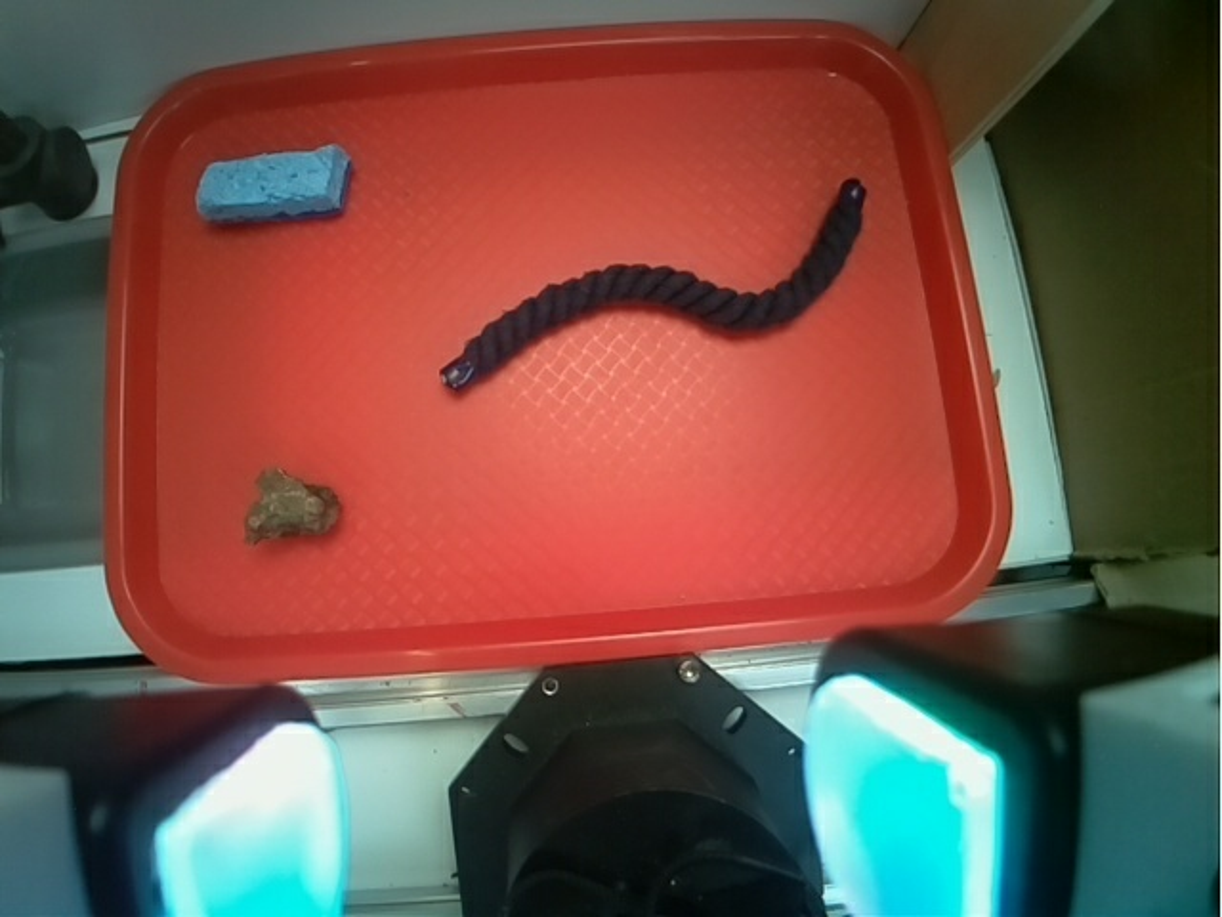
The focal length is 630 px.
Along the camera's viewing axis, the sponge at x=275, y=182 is 29 cm out.
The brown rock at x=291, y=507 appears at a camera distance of 26 cm.
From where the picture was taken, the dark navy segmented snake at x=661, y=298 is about 28 cm away.
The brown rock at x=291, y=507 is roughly 4 cm across.
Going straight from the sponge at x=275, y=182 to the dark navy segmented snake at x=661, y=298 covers 19 cm.
